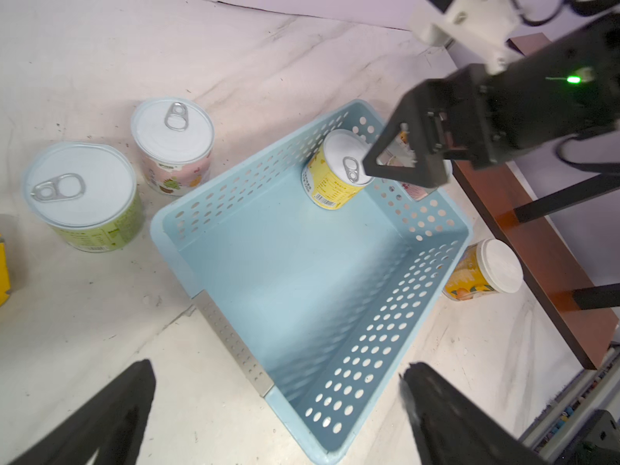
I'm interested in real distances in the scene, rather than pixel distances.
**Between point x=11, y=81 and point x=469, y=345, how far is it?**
62.4 cm

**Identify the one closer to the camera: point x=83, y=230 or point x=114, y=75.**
Point x=83, y=230

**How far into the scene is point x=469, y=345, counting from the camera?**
38.6 cm

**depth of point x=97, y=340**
20.6 cm

